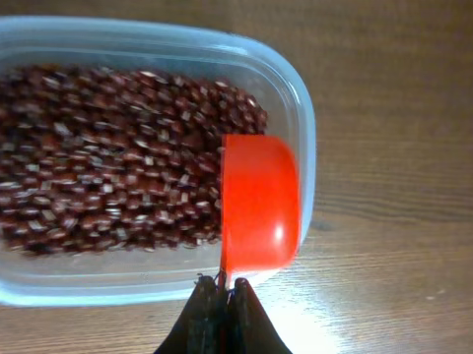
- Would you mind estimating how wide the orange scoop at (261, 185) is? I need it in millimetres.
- 23 millimetres
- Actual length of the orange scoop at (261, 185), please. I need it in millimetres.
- 43 millimetres
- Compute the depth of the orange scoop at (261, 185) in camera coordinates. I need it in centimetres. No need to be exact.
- 10 centimetres
